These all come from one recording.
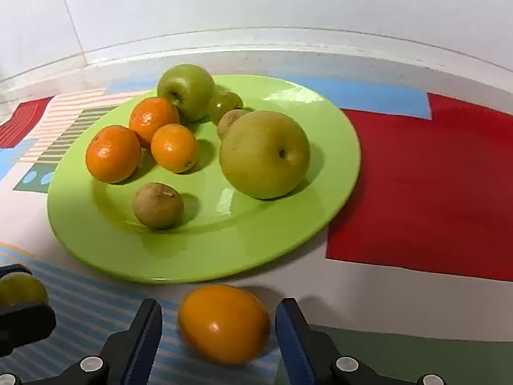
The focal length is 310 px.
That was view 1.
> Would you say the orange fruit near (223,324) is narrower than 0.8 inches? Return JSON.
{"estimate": false}
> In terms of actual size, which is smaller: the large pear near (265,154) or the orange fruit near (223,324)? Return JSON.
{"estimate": "orange fruit"}
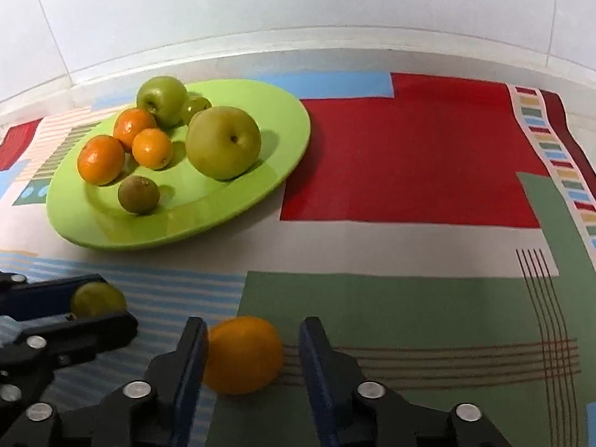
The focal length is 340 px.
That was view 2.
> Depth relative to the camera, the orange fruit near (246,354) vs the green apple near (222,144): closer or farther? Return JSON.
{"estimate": "closer"}
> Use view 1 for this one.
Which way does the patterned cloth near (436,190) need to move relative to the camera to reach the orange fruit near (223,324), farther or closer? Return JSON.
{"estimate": "closer"}
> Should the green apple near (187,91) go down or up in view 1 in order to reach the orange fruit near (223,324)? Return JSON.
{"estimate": "down"}
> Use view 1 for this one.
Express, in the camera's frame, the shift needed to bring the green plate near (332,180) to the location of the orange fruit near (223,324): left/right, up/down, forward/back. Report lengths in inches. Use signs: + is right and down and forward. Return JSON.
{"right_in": -2.4, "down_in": 2.4, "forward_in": -2.1}
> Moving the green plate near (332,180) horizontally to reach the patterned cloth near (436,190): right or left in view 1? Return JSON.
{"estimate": "right"}
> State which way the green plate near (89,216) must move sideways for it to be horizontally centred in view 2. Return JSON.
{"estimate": "right"}
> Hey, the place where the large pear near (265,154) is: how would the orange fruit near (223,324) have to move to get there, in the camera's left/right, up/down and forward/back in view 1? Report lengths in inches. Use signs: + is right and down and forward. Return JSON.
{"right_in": 0.8, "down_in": -2.8, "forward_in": 1.5}
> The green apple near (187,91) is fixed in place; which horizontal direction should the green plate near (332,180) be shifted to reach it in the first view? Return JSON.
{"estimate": "left"}
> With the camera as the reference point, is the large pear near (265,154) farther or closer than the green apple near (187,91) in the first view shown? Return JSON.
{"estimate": "closer"}
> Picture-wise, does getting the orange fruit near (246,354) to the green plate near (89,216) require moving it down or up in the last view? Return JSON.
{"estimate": "up"}
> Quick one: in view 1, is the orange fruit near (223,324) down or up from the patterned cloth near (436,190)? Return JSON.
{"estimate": "down"}
